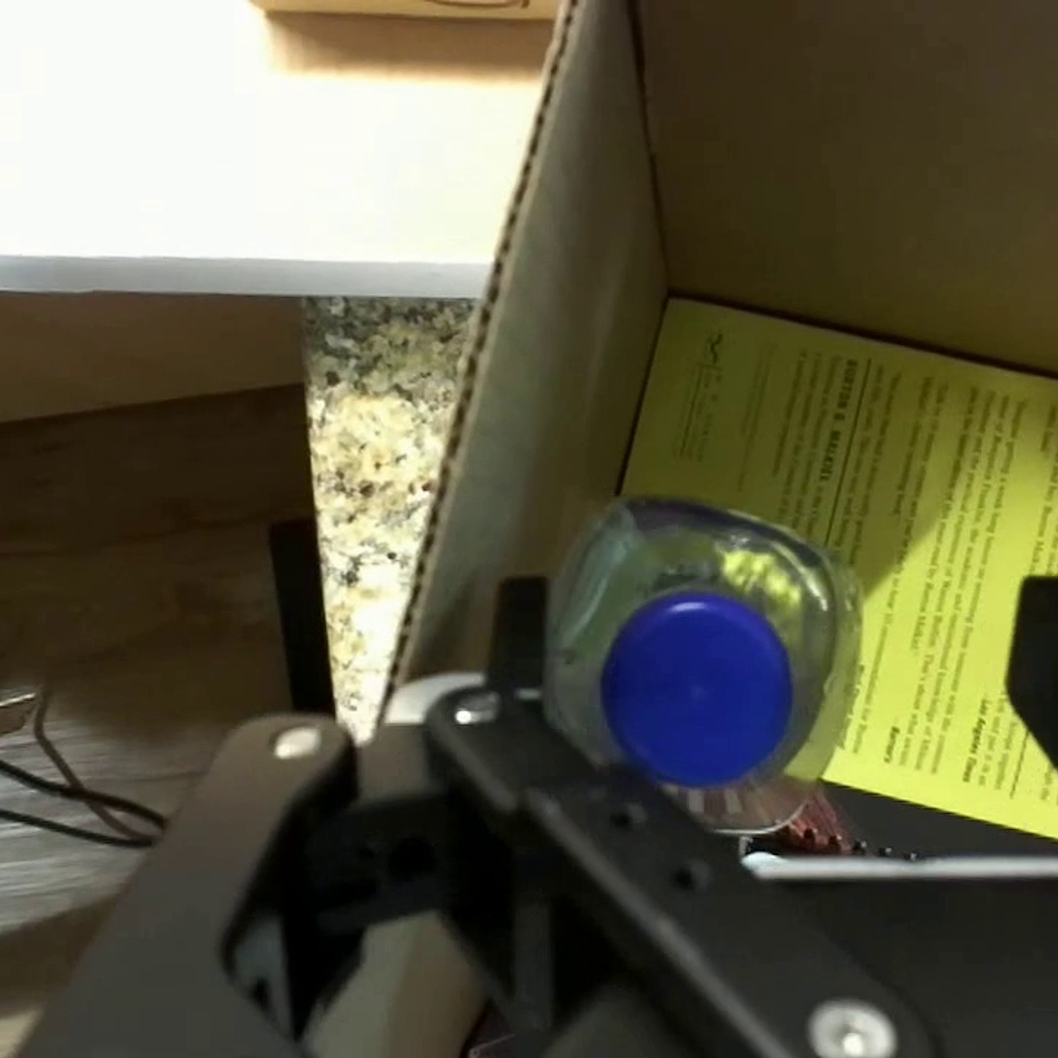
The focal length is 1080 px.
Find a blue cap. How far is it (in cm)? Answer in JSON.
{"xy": [694, 678], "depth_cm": 17.4}
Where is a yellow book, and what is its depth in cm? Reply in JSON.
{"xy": [922, 457], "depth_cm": 33.8}
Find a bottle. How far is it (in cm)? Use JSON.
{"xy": [707, 612], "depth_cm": 17.5}
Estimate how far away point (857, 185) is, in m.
0.218
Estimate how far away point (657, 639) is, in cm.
17.4
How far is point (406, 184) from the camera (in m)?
0.399
